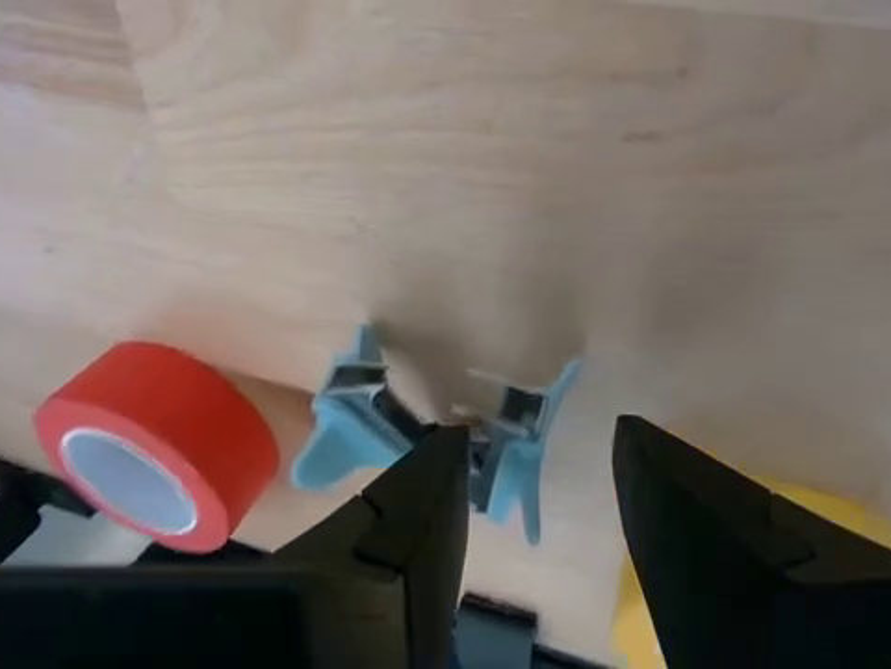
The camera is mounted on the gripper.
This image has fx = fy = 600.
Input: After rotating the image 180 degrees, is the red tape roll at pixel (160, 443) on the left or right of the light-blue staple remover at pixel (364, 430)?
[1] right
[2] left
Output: 1
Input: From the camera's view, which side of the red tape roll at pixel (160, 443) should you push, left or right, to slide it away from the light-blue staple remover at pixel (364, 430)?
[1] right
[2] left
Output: 1
